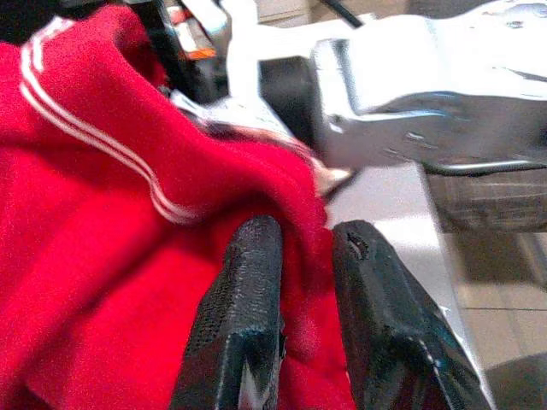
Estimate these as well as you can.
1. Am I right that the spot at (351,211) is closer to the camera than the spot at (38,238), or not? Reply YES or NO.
NO
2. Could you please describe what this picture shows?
The picture shows a close view of bright red fabric with white trim beside two black gripper fingers, with blurred white and grey mechanical equipment and a tiled floor in the background.
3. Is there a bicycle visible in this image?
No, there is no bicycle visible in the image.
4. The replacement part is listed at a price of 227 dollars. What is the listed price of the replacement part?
227 dollars
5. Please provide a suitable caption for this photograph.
A pair of black gripper fingers is positioned at a red fabric item with white stripes.
